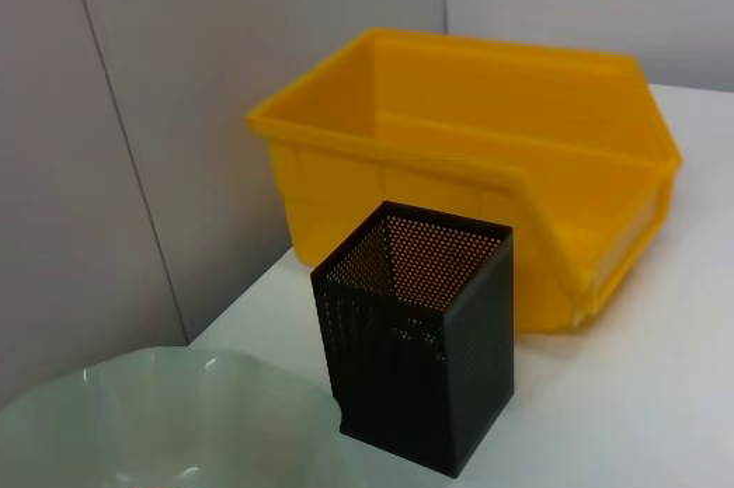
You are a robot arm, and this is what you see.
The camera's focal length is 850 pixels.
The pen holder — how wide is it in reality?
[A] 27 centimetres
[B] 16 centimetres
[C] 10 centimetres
C
